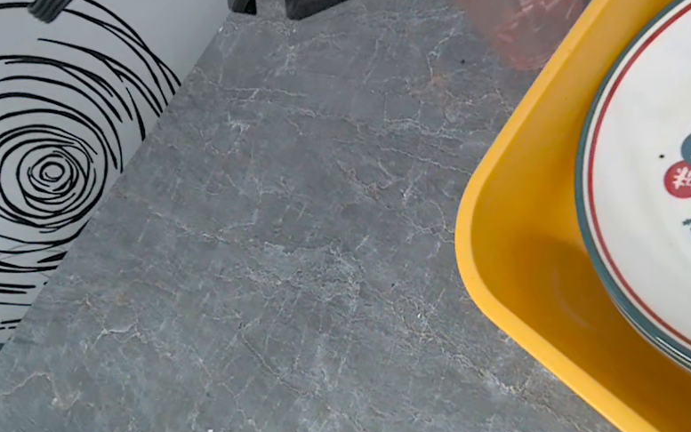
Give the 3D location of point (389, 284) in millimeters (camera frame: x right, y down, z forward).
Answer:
(29, 41, 365)

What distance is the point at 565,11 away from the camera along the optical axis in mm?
336

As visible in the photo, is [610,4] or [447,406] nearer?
[610,4]

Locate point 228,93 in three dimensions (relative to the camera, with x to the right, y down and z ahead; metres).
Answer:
(-0.097, -0.095, 0.544)

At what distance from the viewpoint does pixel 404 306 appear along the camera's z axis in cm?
35.2

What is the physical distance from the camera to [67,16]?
589mm

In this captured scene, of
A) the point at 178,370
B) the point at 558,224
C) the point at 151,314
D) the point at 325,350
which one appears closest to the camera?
the point at 558,224

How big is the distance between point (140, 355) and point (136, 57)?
29.6 centimetres

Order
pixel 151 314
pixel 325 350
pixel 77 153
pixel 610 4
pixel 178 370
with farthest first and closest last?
pixel 77 153 → pixel 151 314 → pixel 178 370 → pixel 325 350 → pixel 610 4

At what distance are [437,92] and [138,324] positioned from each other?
0.28 m

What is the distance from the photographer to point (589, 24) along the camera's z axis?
0.27m

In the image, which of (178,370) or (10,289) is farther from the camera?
(10,289)

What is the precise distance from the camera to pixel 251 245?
0.45 metres

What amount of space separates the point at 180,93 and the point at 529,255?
0.40 metres

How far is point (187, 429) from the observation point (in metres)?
0.41

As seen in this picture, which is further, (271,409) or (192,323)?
(192,323)

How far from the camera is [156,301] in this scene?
484mm

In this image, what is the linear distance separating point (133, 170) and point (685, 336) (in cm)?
48.8

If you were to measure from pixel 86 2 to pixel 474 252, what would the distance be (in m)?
0.48

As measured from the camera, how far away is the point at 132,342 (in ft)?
1.58

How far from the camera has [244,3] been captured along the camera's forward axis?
1.022 feet

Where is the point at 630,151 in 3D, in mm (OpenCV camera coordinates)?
(137, -28, 274)

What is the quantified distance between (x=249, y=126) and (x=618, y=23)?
30.8 centimetres
